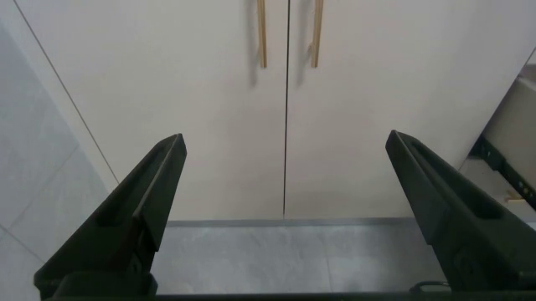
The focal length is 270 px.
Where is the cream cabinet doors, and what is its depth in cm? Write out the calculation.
Location: (377, 109)
Opposite edges: (288, 109), (495, 109)
Apparent span = 495 - 288 = 207 px
Real span ≈ 38.9 cm
Depth = focal length · real span / apparent span = 270 · 38.9 / 207 = 50.7 cm
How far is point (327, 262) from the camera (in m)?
0.783
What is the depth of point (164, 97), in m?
0.499
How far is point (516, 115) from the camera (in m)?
0.489
